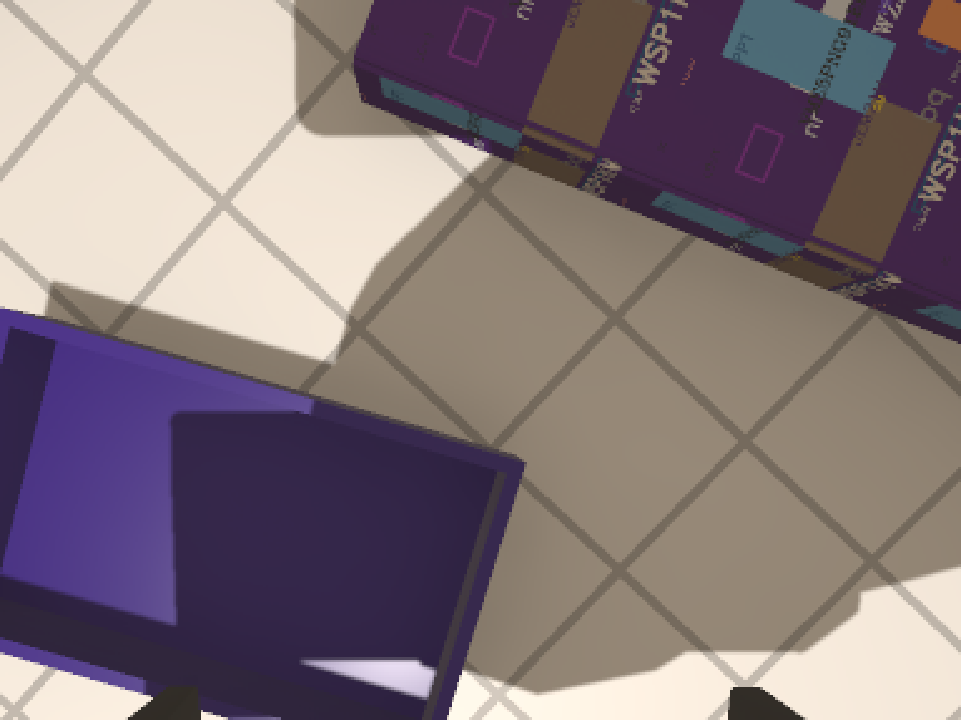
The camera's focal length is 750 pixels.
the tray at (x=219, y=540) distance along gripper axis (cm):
3.1
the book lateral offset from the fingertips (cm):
right 6.6
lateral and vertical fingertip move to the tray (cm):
left 4.7, then up 1.7
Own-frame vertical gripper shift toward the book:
up
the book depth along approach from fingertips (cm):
2.9
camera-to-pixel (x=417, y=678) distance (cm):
14.8
